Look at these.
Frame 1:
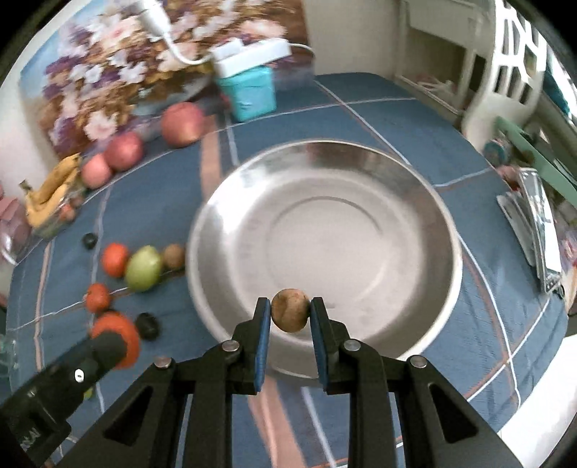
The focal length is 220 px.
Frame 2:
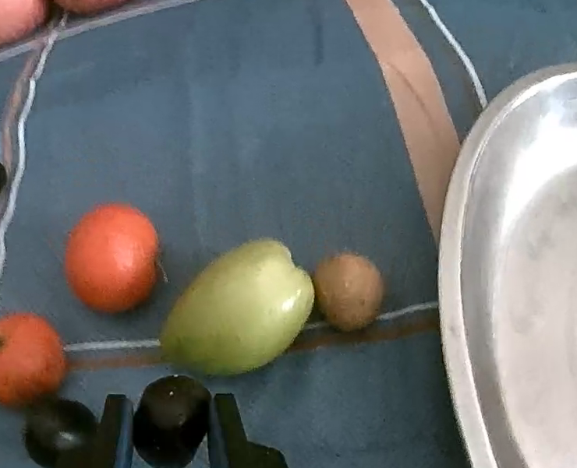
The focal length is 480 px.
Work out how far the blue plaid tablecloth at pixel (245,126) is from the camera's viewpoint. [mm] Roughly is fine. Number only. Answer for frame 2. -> 215
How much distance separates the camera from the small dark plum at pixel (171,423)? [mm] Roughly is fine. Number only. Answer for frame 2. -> 106
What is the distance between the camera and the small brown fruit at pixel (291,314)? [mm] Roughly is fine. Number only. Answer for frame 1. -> 116
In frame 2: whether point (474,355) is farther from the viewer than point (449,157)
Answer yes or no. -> No
